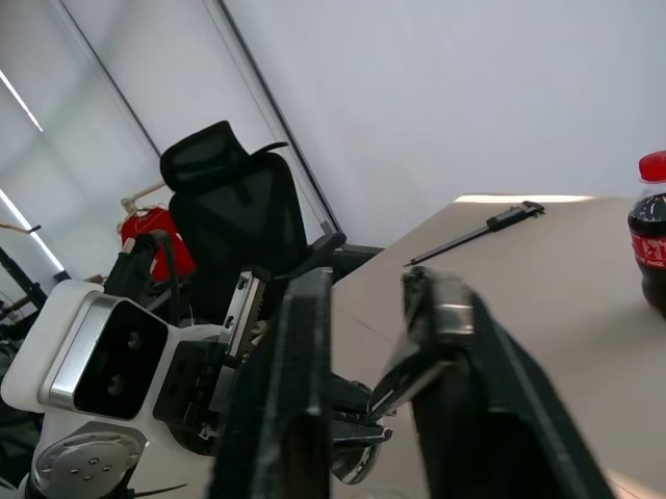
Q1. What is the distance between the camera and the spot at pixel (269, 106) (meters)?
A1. 1.526 meters, roughly.

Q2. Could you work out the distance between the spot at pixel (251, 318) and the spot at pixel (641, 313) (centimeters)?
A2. roughly 37.8 centimeters

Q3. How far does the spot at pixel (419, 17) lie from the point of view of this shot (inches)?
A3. Estimated at 36.7 inches.

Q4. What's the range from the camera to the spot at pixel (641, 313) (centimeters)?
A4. The spot at pixel (641, 313) sits about 38.3 centimeters away.

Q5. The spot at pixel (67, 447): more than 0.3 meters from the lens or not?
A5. no

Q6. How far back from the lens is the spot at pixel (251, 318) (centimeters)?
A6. 20.6 centimeters.

